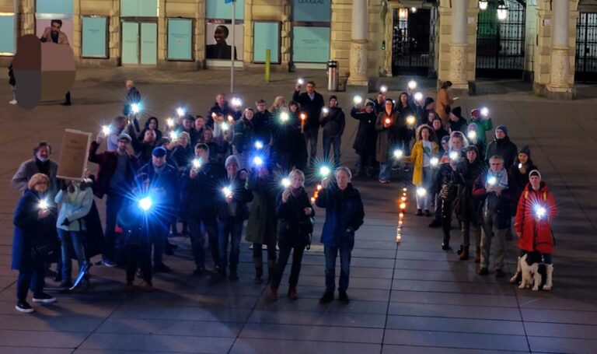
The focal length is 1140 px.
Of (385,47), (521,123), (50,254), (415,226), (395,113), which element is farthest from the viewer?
(385,47)

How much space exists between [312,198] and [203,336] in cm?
766

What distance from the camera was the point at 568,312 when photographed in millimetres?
13273

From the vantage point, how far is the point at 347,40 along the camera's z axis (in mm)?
39375

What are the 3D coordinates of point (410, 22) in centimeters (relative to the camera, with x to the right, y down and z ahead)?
(411, -567, 4206)

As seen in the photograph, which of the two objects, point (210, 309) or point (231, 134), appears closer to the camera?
point (210, 309)

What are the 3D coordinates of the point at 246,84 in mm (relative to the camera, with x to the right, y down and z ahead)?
(-1719, -3076, 37938)

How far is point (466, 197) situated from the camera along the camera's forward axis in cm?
1555

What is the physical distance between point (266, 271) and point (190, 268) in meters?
1.02

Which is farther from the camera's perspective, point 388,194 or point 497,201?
point 388,194

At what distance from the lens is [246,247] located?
16.4 metres

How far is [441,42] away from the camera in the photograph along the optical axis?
3800cm

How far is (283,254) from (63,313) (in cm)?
264

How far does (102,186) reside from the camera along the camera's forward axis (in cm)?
1495

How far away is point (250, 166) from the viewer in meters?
16.6

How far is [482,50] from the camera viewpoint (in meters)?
42.3

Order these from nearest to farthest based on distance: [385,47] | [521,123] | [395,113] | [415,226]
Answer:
[415,226] → [395,113] → [521,123] → [385,47]

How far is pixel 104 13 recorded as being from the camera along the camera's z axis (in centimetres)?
4303

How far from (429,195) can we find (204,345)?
7553 mm

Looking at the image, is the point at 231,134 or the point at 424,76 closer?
the point at 231,134

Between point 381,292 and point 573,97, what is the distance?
2396 centimetres

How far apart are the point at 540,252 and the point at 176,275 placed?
15.2 ft

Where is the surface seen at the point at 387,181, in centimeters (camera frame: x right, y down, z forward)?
(167, 9, 2145)
